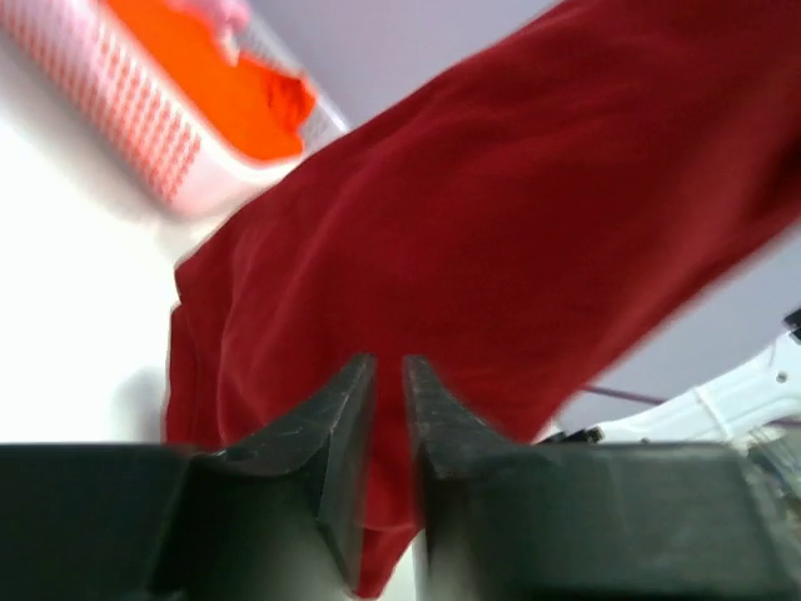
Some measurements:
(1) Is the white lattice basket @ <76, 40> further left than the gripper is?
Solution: yep
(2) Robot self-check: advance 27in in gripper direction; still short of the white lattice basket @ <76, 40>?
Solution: nope
